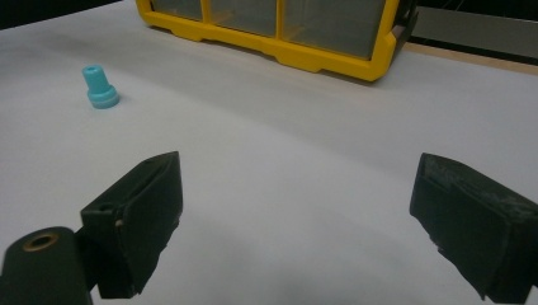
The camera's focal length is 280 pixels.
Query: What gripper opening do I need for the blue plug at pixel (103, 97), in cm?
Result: 2.0 cm
